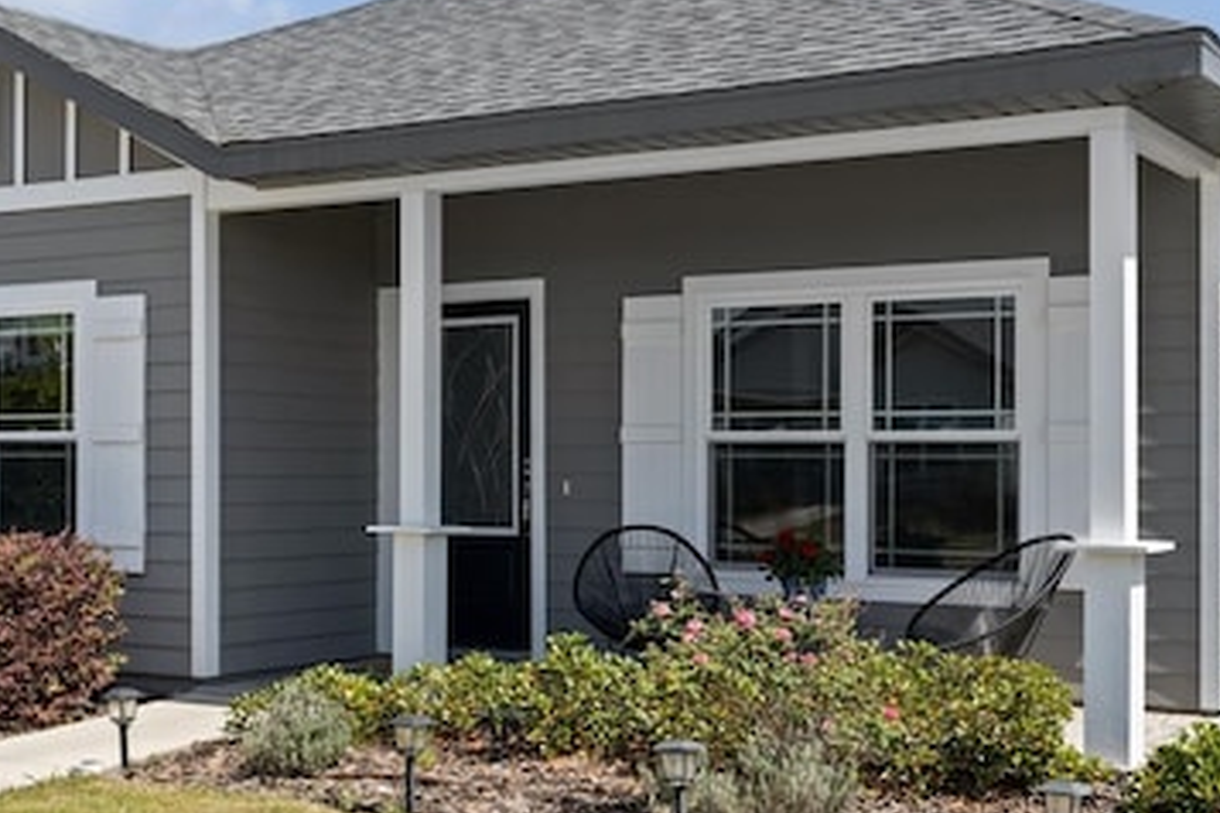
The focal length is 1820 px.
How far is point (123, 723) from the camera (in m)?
7.738
